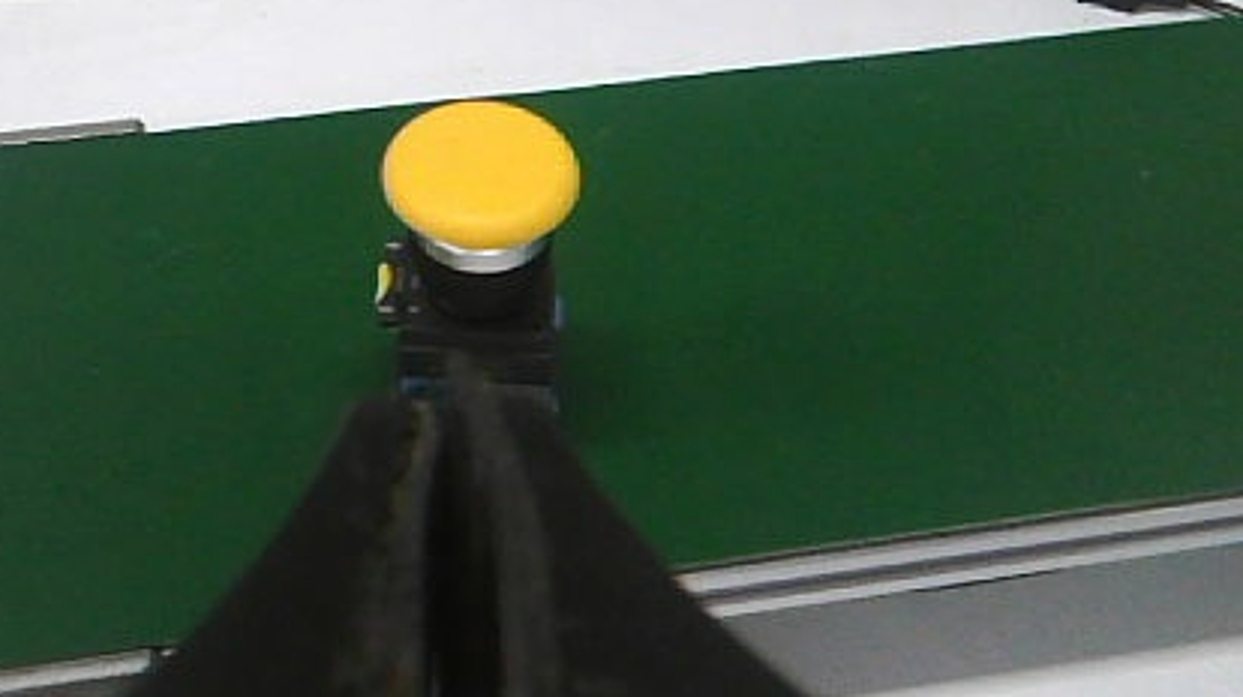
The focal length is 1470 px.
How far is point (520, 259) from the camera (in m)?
0.299
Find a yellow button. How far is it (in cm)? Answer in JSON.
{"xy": [478, 172], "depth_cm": 29.5}
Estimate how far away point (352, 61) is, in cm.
52.0
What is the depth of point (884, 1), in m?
0.546
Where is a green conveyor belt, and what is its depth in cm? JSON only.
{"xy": [1046, 277], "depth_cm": 36.2}
